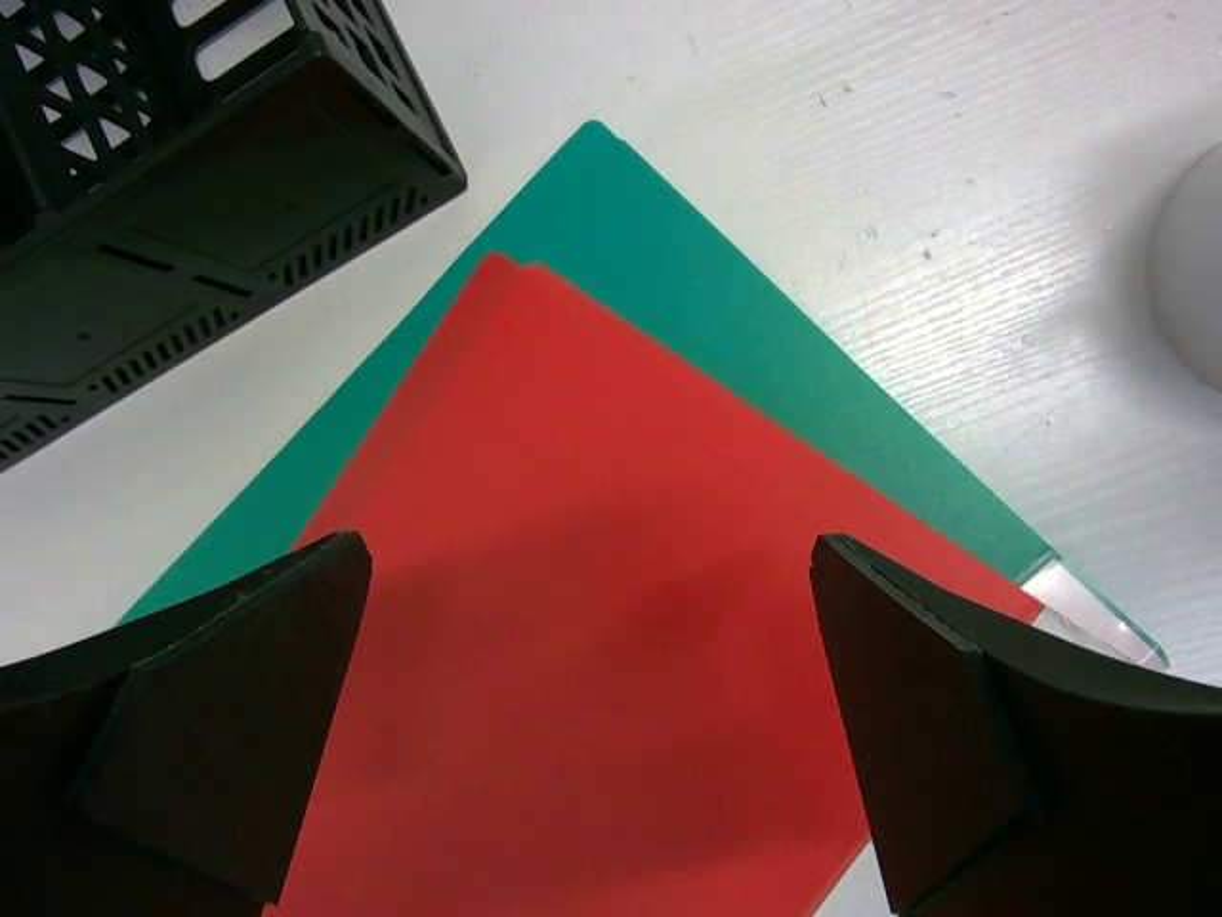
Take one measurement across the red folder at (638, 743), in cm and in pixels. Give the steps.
Actual span ≈ 20.1 cm
Opposite edges: (314, 523), (836, 878)
Span in the image = √((836 − 314)² + (878 − 523)²) = 631 px
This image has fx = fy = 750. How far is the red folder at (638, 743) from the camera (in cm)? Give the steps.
Distance = focal length × actual span ÷ span in the image = 750 × 20.1 ÷ 631 = 23.9 cm
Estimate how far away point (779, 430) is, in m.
0.224
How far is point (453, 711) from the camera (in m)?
0.245
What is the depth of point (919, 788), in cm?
9.9
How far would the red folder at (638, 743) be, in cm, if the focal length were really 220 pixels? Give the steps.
Distance = focal length × actual span ÷ span in the image = 220 × 20.1 ÷ 631 = 7.0 cm
